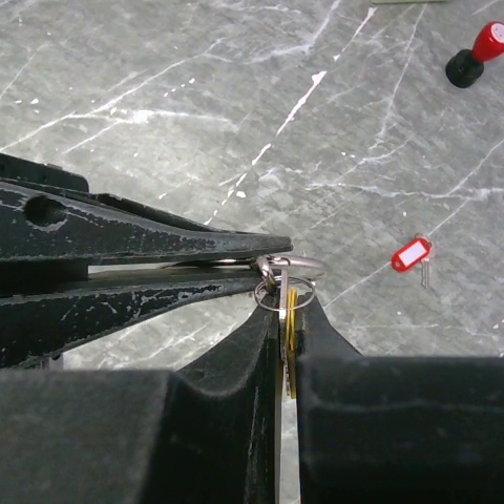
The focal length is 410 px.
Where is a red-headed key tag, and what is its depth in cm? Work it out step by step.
Position in the image: (418, 249)
Edges: (393, 268), (429, 242)
Size in the image = √((429 − 393)² + (268 − 242)²) = 44 px
Physical size ≈ 5.0 cm
Depth = focal length × physical size / size in the image = 410 × 5.0 / 44 = 46.6 cm
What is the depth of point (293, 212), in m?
0.421
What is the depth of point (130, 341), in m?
0.360
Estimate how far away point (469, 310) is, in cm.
45.1
